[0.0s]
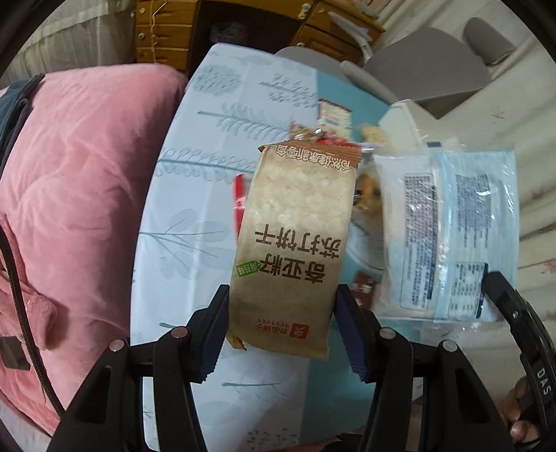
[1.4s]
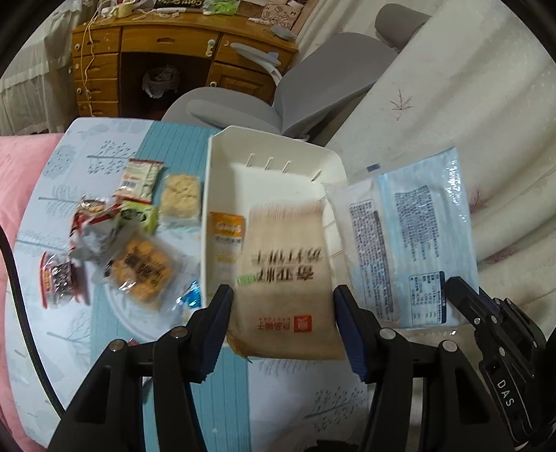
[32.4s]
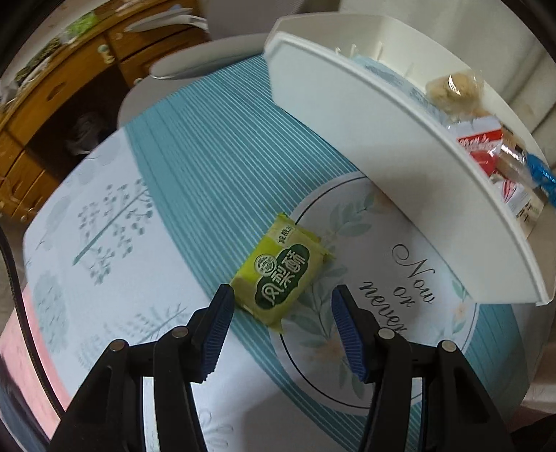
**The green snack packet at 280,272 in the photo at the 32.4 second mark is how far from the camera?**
0.128 metres

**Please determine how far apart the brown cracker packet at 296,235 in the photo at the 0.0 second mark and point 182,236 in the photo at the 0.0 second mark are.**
0.154 metres

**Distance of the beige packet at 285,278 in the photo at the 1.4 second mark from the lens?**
0.109 metres

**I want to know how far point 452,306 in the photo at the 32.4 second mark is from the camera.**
0.138 metres

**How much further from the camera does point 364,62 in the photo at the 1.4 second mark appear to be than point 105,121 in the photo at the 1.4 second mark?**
0.089 metres

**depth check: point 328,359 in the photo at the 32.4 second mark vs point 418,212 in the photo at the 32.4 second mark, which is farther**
point 418,212 in the photo at the 32.4 second mark

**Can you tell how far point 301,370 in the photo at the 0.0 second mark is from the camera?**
0.222 metres

